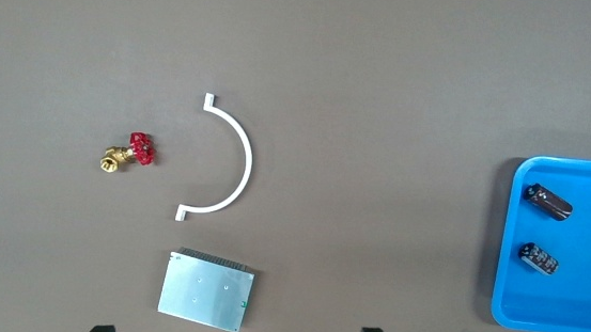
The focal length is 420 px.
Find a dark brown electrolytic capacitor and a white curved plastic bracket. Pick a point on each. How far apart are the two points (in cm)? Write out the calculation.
Dark brown electrolytic capacitor: pixel (546, 200), depth ≈ 59.2 cm
White curved plastic bracket: pixel (183, 209), depth ≈ 63.1 cm
Difference in the image plane ≈ 53.1 cm
Depth difference = 63.1 - 59.2 = 3.9 cm
Straight-line distance = √(difference in the image plane² + depth difference²) = √(53.1² + 3.9²) = 53.2 cm
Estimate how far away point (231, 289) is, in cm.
62.7
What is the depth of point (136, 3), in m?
0.62
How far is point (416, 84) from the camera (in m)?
0.61
